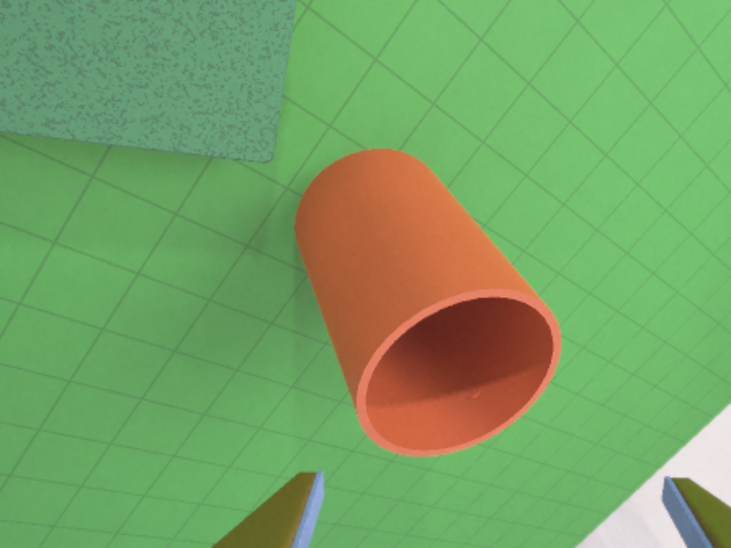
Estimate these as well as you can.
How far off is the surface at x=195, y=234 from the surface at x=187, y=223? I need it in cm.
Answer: Approximately 0.6 cm.
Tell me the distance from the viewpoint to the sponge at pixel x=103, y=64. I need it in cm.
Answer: Estimated at 19.0 cm.
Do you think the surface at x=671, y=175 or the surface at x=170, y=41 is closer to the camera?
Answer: The surface at x=170, y=41 is nearer.
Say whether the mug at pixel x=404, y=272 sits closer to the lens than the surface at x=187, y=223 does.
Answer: yep
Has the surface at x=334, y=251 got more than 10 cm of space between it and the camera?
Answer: yep
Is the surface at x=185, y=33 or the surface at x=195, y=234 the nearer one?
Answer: Should be the surface at x=185, y=33.
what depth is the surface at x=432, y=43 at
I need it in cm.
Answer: It's 23.8 cm away.
